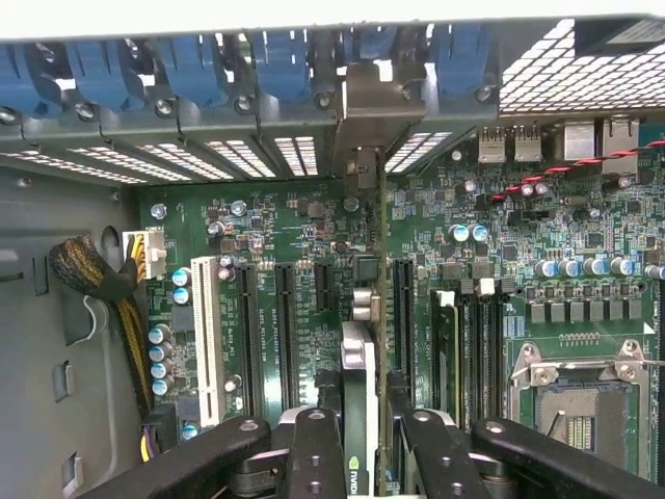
Need depth of the bare processor socket at column 565, row 399 from the camera. about 0.220 m
How far is the green motherboard at column 498, row 260 from me, looking through this camera? about 0.217 m
Distance of the blue clips at column 188, row 69 from the lens? about 0.090 m
How far is the spot at column 57, row 224 beyond the gpu at column 358, row 417 as seen from the camera? about 0.022 m
Between the blue clips at column 188, row 69 and the bare processor socket at column 565, row 399, how far is it? about 0.238 m
How much distance lies between the spot at column 84, row 417 and the green motherboard at column 498, row 260, point to point? about 0.210 m
